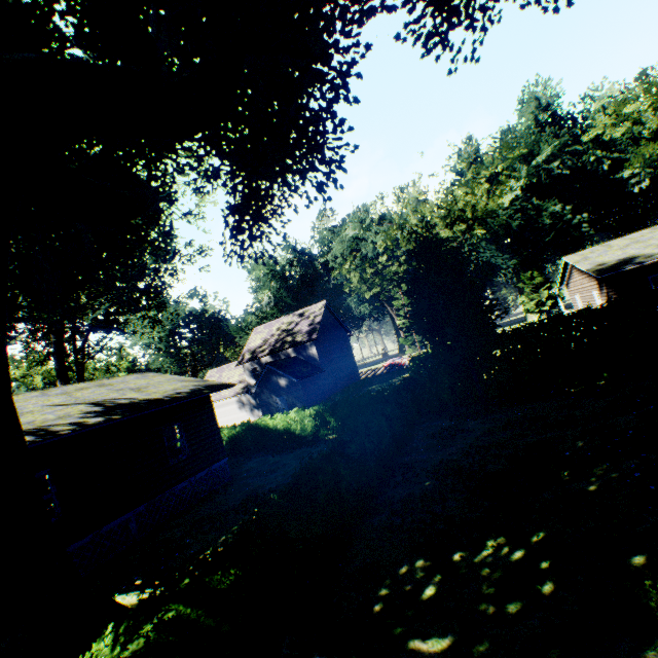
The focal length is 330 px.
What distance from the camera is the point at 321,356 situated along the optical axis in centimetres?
3612

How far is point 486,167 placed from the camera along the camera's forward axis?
198 feet

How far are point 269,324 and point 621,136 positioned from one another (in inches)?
2637

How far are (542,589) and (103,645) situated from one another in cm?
584

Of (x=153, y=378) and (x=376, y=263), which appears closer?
(x=153, y=378)

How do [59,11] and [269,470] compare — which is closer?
[59,11]

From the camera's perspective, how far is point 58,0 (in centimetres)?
1018

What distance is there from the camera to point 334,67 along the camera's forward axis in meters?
12.6

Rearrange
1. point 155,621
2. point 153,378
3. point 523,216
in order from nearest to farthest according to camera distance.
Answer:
1. point 155,621
2. point 153,378
3. point 523,216

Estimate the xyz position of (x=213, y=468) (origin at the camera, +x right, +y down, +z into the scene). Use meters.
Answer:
(-5.56, 6.69, 15.80)

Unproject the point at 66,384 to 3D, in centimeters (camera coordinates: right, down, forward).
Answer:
(-1778, 372, 2227)

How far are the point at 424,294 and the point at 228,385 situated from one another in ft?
34.6

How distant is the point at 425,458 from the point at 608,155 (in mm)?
70862

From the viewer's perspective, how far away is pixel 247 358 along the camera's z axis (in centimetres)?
3956

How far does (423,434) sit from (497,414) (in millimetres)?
3221

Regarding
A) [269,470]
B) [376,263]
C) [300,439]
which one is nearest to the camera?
[269,470]

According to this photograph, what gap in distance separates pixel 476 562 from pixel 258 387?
28.6 m

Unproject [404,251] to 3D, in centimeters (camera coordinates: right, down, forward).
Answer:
(1520, -1562, 6619)

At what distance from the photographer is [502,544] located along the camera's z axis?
6102mm

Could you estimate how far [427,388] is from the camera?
1688 cm

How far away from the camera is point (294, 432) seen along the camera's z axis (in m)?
19.8

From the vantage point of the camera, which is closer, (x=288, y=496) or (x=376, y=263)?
(x=288, y=496)

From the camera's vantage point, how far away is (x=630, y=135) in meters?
52.7
